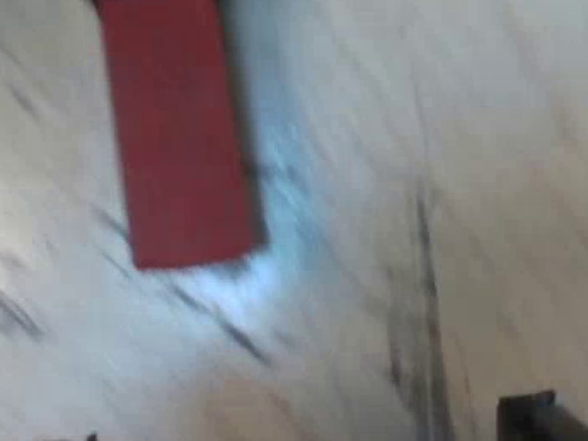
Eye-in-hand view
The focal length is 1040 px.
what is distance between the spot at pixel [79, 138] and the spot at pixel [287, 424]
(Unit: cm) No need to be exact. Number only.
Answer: 7
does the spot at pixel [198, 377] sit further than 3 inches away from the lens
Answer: yep
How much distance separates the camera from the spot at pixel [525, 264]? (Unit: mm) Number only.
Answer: 198
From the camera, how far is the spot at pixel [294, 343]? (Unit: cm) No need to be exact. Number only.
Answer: 20
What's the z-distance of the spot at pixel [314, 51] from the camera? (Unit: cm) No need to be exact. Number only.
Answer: 20
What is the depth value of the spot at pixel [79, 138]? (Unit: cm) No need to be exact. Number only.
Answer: 20
